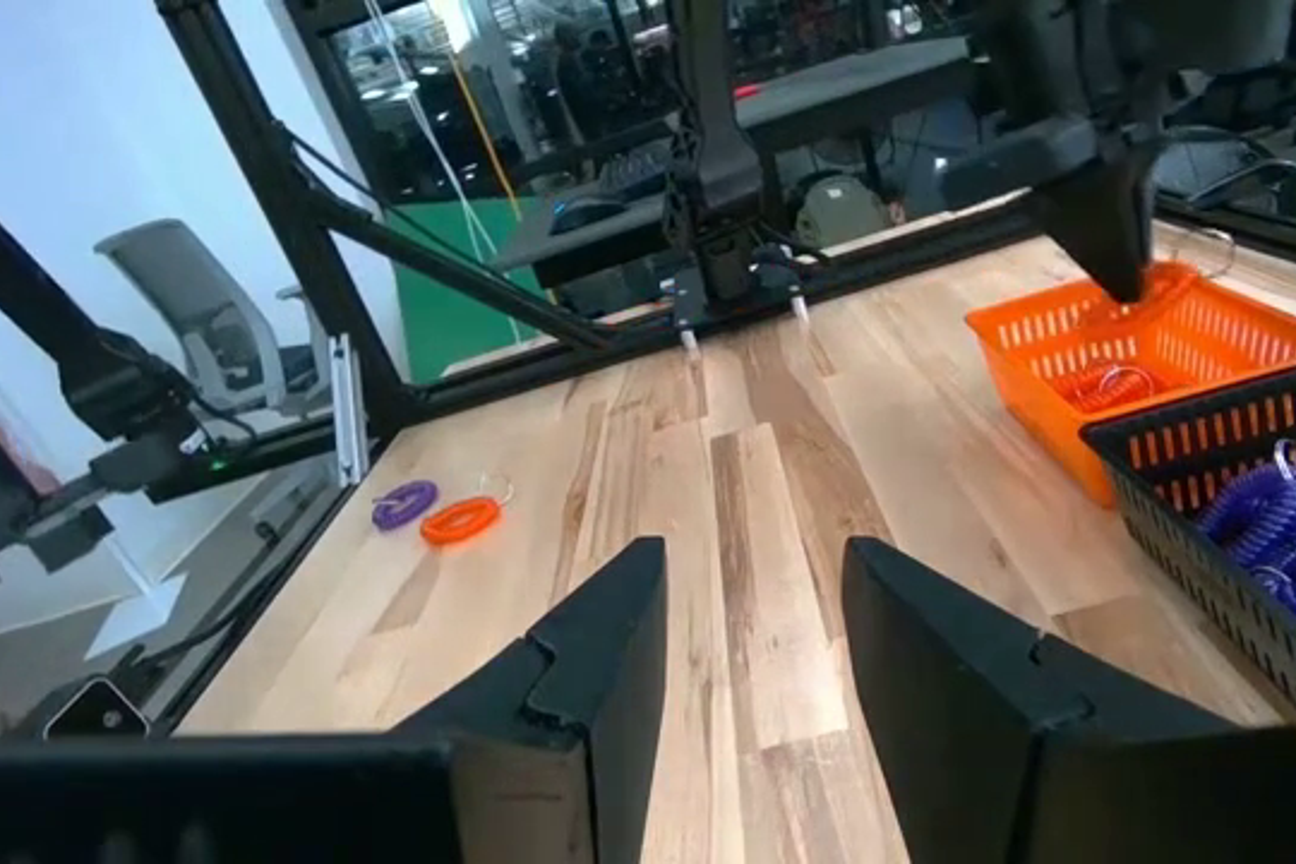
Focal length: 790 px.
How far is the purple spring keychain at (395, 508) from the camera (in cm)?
55.8
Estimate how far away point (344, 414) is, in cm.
70.2
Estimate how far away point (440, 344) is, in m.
2.400
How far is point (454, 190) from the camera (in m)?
3.097
